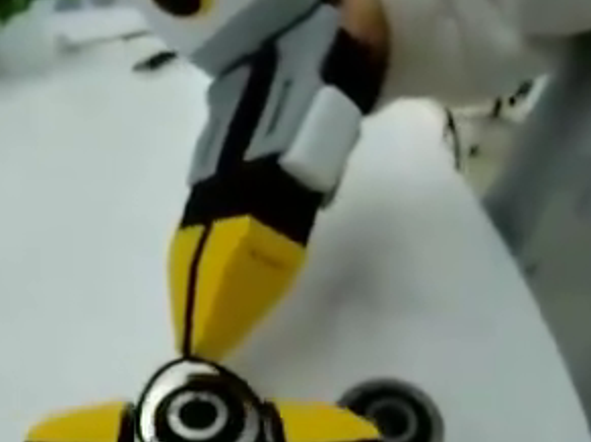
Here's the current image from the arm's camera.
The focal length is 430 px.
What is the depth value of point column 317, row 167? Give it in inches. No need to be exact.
I'd estimate 5in.
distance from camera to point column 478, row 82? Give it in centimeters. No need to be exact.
It's 21cm away.
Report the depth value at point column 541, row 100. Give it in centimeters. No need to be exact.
Roughly 26cm from the viewpoint.
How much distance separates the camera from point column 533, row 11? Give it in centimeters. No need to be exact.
19cm or so.
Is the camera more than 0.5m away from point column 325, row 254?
nope
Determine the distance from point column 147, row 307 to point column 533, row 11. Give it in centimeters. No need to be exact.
They're about 25cm apart.
